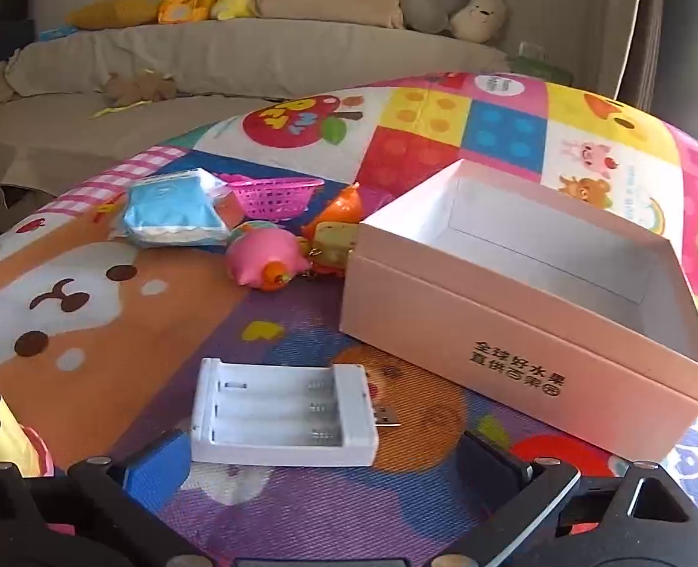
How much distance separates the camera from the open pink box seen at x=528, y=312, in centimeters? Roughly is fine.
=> 19 cm from the camera.
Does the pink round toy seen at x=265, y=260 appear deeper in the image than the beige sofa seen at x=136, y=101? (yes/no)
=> No
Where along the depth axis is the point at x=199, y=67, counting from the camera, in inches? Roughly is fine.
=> I'd estimate 53 in.
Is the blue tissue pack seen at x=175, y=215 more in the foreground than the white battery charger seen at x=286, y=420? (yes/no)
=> No
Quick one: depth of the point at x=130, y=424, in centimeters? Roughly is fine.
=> It's 18 cm away.
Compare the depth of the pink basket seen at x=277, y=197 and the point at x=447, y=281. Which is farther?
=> The pink basket seen at x=277, y=197 is further.
